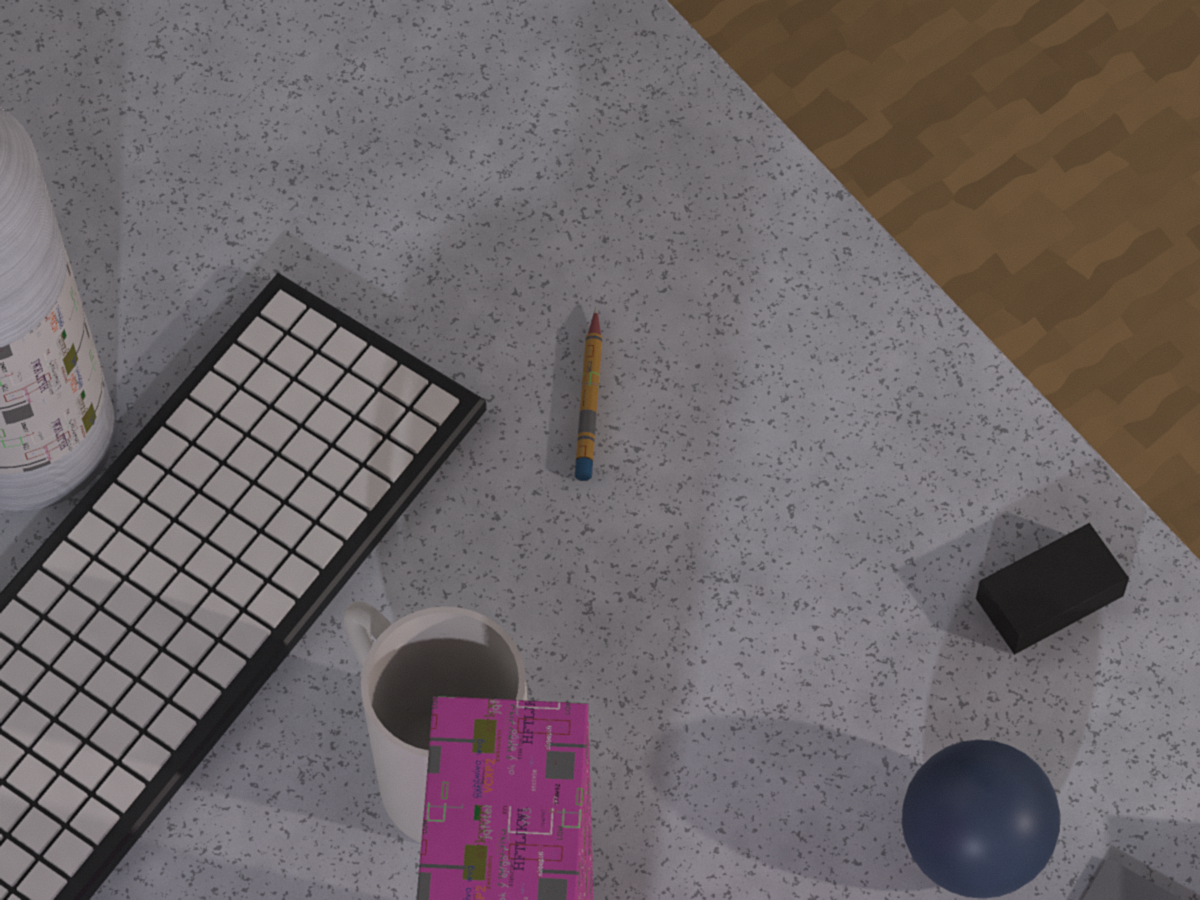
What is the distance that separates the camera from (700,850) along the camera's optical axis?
4.752 feet

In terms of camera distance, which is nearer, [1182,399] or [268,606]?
[268,606]

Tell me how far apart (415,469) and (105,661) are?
0.579ft

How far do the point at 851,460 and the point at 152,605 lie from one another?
349mm

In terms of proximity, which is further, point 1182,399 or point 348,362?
point 1182,399

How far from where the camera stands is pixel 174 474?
152.7cm

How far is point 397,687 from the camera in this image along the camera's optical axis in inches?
56.23

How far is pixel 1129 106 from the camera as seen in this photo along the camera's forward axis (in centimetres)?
250.4

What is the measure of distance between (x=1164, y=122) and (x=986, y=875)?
122.8cm

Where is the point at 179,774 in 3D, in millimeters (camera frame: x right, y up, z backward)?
(-196, -151, -1454)

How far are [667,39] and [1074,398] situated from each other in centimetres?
80.7

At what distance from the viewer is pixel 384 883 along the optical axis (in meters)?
1.442

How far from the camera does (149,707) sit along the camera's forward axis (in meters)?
1.466

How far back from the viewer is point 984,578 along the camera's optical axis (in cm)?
148.9

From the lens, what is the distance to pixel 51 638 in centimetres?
148.3

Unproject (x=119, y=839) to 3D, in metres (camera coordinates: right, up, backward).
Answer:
(-0.221, -0.179, -1.438)

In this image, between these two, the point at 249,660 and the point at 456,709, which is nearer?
the point at 456,709
